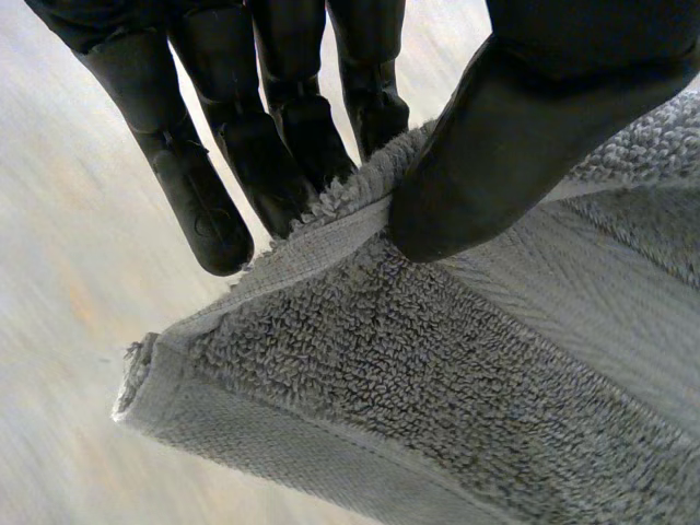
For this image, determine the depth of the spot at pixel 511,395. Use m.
0.139
